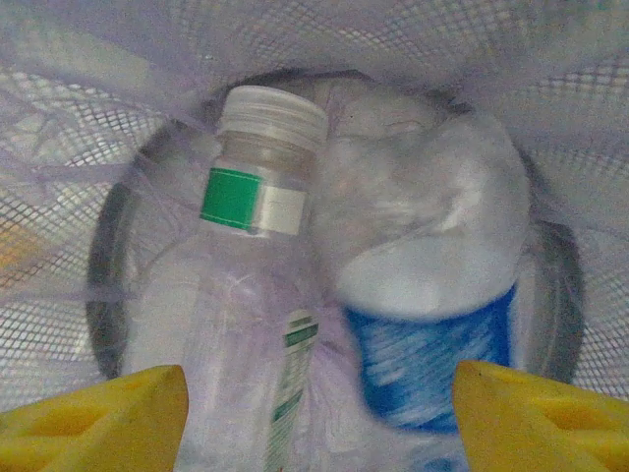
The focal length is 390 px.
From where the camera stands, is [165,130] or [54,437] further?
[165,130]

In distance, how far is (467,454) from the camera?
8.7 cm

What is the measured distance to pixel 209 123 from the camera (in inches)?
6.70

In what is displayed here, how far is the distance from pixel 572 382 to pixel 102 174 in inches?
9.55

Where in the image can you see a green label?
(231, 199)

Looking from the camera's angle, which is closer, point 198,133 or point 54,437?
point 54,437

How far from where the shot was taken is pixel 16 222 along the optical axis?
0.186m

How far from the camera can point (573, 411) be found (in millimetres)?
71

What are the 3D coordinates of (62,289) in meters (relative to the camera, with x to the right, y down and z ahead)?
(-0.128, 0.027, 0.192)

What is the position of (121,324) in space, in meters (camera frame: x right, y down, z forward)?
(-0.099, 0.044, 0.193)

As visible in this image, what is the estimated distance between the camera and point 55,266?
19.0 cm

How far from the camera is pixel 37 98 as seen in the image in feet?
0.567

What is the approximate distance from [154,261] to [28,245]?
0.065 m

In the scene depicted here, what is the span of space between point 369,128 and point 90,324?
168 mm

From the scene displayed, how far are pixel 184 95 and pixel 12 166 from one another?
0.092 metres

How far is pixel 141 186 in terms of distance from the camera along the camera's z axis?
0.178 meters

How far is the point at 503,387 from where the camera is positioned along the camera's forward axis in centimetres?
7.5

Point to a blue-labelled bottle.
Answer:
(432, 344)

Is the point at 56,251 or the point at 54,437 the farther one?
the point at 56,251
